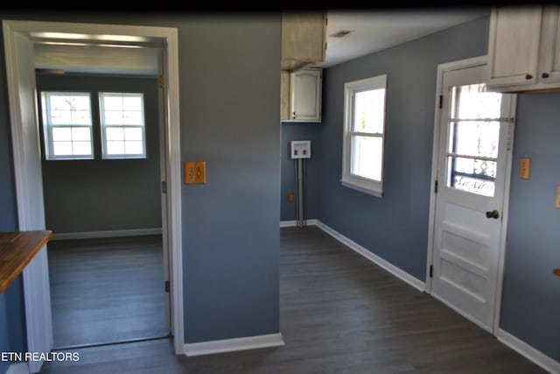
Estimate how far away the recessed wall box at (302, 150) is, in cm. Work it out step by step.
Opposite edges: (290, 149), (310, 149)
True span: about 28.9 cm
Span in pixels = 310 - 290 = 20 px
Focal length: about 440 px
Depth = focal length * true span / span in pixels = 440 * 28.9 / 20 = 635.8 cm
